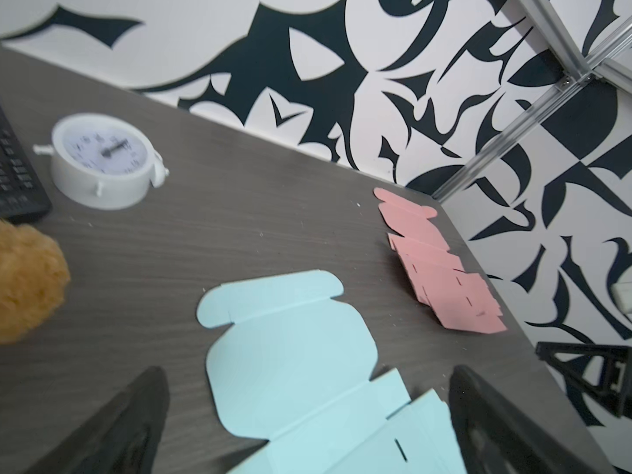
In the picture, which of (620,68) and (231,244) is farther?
(620,68)

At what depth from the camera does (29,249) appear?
0.168 metres

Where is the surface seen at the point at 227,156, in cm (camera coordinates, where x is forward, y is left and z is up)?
(44.3, 13.8, 11.8)

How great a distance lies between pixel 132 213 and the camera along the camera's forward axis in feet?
0.993

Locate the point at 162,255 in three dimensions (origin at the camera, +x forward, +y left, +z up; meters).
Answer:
(0.297, 0.158, -0.017)

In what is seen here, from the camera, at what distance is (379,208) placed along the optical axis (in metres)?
0.634

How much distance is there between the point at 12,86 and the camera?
300 millimetres

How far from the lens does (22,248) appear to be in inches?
6.50

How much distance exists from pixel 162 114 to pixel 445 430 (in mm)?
554

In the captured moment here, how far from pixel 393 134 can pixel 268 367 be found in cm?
56.9

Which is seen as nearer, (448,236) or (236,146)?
(236,146)

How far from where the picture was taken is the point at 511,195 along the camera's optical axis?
0.793m

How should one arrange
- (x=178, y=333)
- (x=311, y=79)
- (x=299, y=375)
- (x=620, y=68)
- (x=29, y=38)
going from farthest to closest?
(x=620, y=68)
(x=311, y=79)
(x=29, y=38)
(x=299, y=375)
(x=178, y=333)

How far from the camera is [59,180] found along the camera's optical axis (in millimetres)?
263

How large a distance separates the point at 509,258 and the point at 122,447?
89.4cm

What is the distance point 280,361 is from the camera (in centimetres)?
30.9

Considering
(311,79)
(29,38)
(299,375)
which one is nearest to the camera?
(299,375)

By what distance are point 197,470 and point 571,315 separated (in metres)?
0.796

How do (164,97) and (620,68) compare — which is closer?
(164,97)

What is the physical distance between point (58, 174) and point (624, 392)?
0.576 m

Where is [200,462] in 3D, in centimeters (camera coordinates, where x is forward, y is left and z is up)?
(22.7, 8.7, -15.8)

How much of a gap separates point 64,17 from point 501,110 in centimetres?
87.9

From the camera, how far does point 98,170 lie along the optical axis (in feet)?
0.865
